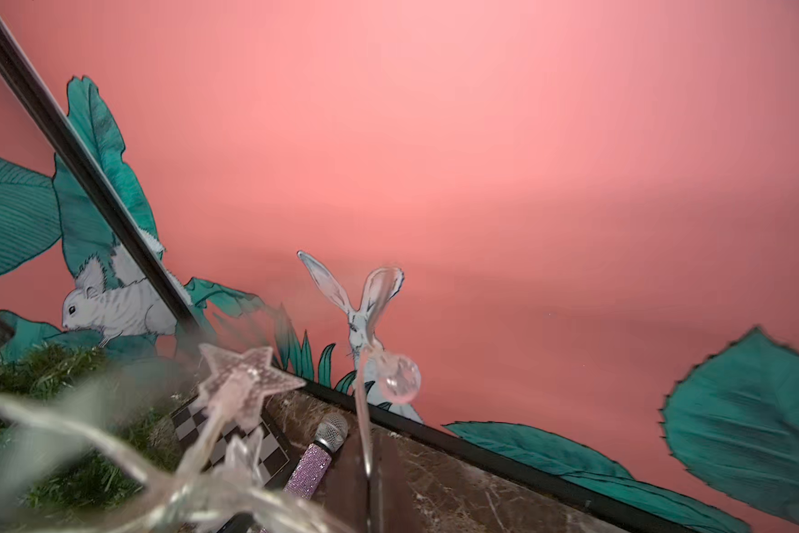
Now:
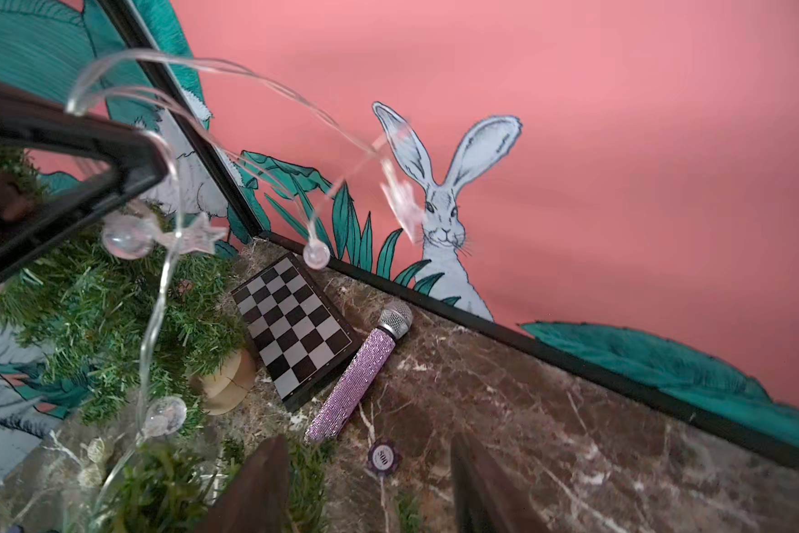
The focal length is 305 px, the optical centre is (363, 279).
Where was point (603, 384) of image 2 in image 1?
[517, 478]
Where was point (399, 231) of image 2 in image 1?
[333, 345]
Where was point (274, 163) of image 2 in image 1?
[220, 288]
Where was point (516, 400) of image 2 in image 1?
[443, 506]
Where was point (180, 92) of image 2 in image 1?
[136, 231]
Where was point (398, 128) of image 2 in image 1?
[318, 269]
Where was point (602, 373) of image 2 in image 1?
[515, 467]
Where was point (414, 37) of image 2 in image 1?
[320, 213]
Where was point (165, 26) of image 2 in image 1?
[127, 186]
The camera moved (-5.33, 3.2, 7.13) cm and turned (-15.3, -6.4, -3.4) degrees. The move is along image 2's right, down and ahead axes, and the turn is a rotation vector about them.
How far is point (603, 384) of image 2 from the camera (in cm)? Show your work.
Same point in image 1: (517, 478)
Lens distortion: small, but non-square pixels can throw off triangulation
Depth by eye ≈ 39.0 cm
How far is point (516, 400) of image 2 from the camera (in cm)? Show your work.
Same point in image 1: (443, 506)
Lens distortion: small, but non-square pixels can throw off triangulation
Depth by eye ≈ 39.1 cm
